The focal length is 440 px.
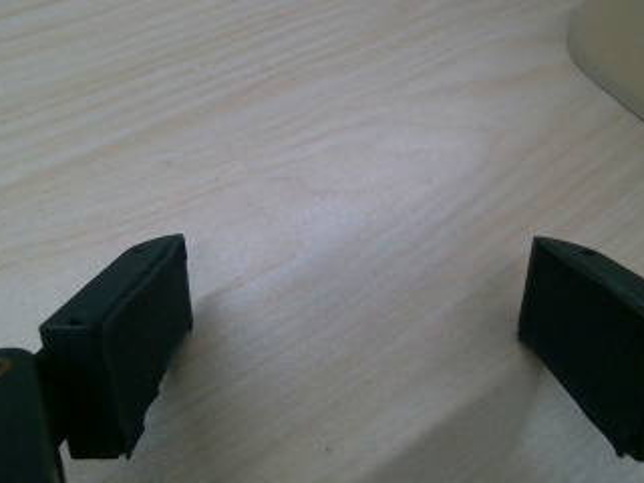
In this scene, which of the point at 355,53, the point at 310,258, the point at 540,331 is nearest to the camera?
the point at 540,331

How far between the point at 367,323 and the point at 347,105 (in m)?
0.09

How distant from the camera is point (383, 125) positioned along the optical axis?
172 millimetres

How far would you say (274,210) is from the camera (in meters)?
0.15

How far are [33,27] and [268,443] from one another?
199 mm

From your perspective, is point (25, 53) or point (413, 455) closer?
point (413, 455)

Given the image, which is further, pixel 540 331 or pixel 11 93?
pixel 11 93

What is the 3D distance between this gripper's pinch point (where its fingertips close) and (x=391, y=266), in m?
0.04

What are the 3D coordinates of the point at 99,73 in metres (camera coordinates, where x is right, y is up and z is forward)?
(-0.090, 0.068, 0.175)

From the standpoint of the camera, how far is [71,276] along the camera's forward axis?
136mm

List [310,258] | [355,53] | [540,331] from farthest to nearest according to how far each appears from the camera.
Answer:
[355,53]
[310,258]
[540,331]

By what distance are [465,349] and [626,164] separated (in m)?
0.10

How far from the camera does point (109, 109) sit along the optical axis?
16.6 centimetres

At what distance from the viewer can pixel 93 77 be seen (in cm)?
17.4

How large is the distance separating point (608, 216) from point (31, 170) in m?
0.21

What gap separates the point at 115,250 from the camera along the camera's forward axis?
0.14m

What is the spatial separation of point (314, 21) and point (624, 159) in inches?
5.59

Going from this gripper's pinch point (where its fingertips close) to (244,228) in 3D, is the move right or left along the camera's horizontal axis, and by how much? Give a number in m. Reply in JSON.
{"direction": "left", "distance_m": 0.036}

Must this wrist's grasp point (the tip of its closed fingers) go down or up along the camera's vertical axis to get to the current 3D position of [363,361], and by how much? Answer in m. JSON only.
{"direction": "down", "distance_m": 0.029}

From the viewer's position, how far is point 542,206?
0.16 meters

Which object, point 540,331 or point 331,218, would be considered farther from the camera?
point 331,218

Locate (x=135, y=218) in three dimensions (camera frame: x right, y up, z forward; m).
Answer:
(-0.063, 0.008, 0.147)

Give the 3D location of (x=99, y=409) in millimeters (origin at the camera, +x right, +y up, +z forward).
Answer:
(-34, -26, 66)

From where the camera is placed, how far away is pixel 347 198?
15.6 cm

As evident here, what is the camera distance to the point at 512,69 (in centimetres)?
18.9

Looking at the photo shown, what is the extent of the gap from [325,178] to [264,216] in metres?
0.03

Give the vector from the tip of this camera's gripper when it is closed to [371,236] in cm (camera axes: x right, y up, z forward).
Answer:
(0.8, 0.9, 3.6)
